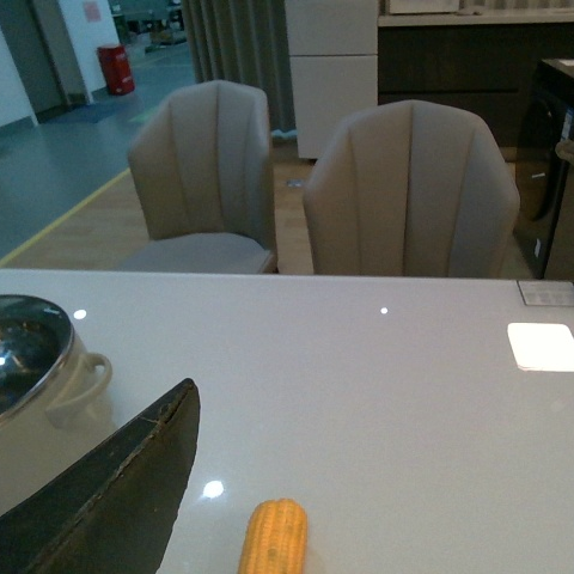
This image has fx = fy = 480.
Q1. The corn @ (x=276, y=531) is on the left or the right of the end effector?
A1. Left

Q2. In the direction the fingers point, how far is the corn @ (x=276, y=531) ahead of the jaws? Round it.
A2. 16 centimetres

